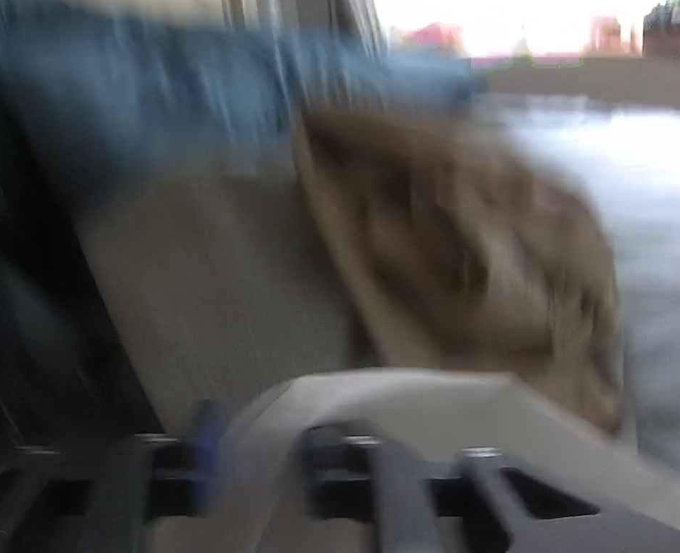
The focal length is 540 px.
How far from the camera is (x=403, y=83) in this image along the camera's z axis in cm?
89.1

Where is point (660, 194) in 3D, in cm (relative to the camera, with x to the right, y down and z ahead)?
(46.3, -11.7, 67.0)

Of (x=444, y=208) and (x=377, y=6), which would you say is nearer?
(x=444, y=208)

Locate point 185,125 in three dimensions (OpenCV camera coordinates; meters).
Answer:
(-0.145, -0.146, 0.490)

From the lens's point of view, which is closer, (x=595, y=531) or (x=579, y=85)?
(x=595, y=531)

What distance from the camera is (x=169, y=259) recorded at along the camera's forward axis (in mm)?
301

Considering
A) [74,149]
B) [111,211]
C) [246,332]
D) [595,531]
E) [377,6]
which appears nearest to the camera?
[595,531]

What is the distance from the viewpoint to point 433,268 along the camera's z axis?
29.4cm

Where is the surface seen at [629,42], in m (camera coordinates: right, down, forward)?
(1.231, -0.954, 1.861)

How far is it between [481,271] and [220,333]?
5.53 inches

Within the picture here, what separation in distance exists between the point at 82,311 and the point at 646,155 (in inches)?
35.46

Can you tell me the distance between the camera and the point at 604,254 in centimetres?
35.9

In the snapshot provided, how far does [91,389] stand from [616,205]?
0.644 metres

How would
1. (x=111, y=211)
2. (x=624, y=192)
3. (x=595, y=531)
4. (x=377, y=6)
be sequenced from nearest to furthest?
1. (x=595, y=531)
2. (x=111, y=211)
3. (x=624, y=192)
4. (x=377, y=6)

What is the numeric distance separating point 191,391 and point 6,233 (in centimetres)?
28.1

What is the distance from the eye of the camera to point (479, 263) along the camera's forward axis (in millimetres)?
279

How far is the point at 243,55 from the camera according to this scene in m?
0.631

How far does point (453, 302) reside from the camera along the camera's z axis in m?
0.288

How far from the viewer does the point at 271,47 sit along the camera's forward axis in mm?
690

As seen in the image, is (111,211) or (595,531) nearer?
(595,531)

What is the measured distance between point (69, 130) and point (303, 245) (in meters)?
0.275

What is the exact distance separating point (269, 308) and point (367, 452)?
19.6cm

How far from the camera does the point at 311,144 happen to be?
1.081 feet
